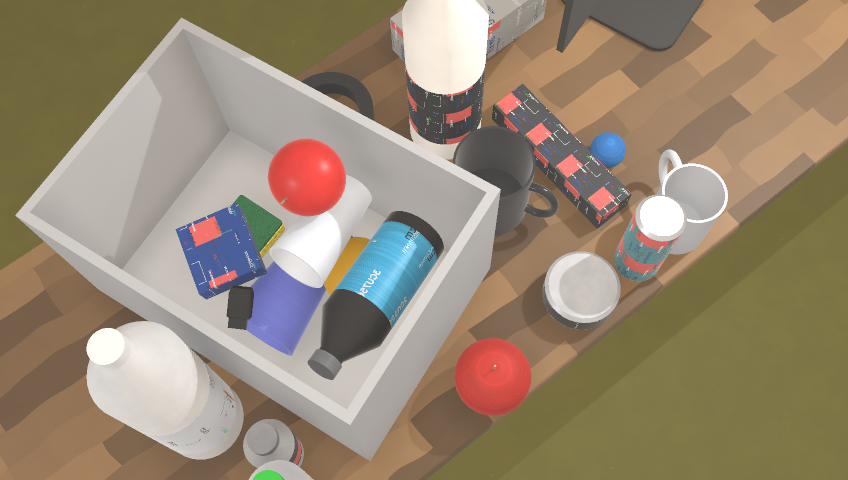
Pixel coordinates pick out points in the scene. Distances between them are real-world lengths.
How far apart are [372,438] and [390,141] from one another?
0.986ft

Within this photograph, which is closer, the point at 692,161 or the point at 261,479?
the point at 261,479

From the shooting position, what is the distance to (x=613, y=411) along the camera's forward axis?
1607mm

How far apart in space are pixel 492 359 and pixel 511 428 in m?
0.700

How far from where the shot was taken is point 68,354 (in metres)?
1.028

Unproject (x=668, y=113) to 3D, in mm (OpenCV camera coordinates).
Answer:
(306, -158, 1127)

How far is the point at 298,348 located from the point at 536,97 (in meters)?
0.416

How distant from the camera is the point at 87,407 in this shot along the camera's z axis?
3.298 feet

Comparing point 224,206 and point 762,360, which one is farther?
point 762,360

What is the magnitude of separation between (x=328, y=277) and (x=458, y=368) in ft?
0.552

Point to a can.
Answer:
(650,237)

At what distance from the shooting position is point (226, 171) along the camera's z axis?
3.632 feet

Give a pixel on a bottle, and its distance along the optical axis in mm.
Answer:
[272, 443], 880 mm

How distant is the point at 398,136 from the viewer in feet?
2.870

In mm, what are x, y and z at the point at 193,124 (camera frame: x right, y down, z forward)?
(-267, -134, 1042)

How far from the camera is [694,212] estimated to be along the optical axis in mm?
1072

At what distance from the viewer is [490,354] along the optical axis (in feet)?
3.089

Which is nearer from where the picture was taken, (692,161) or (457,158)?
(457,158)

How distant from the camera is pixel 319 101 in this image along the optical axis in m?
0.891
